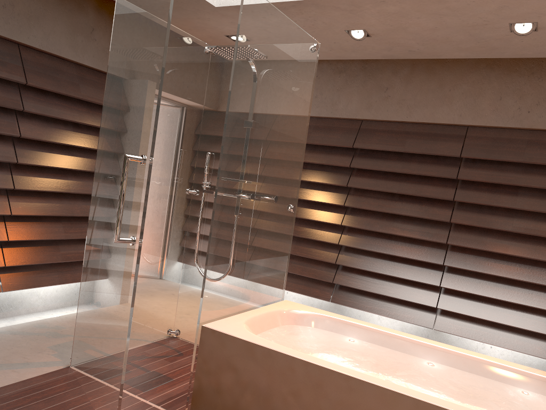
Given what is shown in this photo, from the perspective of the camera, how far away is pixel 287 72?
2.77 m

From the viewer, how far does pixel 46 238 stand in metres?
3.69

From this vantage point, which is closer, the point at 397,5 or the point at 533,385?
the point at 533,385

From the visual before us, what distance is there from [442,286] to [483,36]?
205 centimetres

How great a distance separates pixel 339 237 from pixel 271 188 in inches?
77.5

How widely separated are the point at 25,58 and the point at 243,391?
112 inches

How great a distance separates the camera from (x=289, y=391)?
2.12m

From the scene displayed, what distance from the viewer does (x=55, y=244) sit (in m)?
3.85

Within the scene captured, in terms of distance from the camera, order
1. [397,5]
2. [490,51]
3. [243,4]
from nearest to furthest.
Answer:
[243,4], [397,5], [490,51]

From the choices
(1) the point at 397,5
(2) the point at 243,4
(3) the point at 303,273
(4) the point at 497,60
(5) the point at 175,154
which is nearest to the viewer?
(2) the point at 243,4

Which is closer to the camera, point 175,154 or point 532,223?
point 175,154

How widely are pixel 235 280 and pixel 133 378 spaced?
89 centimetres

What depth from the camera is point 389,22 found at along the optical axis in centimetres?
336

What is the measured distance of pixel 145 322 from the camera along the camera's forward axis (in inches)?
131

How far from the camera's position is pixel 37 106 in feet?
11.5

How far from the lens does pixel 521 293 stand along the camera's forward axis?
3.83 metres

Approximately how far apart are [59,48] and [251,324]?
263cm

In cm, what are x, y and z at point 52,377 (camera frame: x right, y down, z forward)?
(-124, 97, 266)

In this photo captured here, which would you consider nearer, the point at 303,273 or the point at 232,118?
the point at 232,118

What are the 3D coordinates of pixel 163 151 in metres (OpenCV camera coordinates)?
(-0.75, -0.36, 3.24)

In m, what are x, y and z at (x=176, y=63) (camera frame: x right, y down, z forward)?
(-0.66, -0.96, 3.22)

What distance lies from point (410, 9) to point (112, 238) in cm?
234

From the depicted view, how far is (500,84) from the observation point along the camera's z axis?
13.1ft
